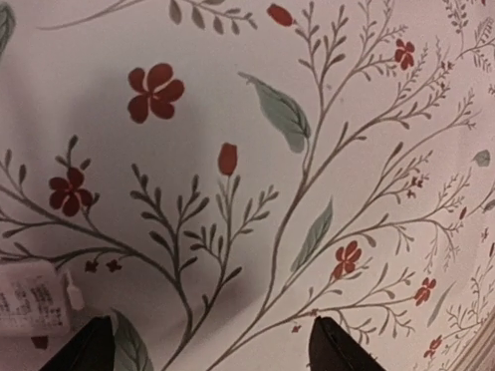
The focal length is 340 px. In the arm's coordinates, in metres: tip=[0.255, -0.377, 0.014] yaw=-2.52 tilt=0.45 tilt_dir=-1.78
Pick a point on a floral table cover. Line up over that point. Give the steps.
Floral table cover: at (194, 78)
Spot straight below the gripper: (198, 315)
Offset right in the image ≈ 0.000 m
Offset up in the image ≈ 0.075 m
Image right, in the arm's axes = (cos(yaw), sin(yaw)) = (cos(-2.52), sin(-2.52)) = (-0.813, -0.582)
Image up, in the arm's axes = (-sin(yaw), cos(yaw)) = (0.582, -0.813)
Move = offset right × image right + offset up × image up = 0.000 × (-0.813, -0.582) + 0.075 × (0.582, -0.813) = (0.044, -0.061) m
Goal = tip + move = (0.255, -0.377) + (0.044, -0.061) = (0.299, -0.438) m
Distance to move = √(0.044² + (-0.061)²) = 0.075 m
Lined up to begin with (within 0.02 m)? 0.075 ≥ 0.02, so no
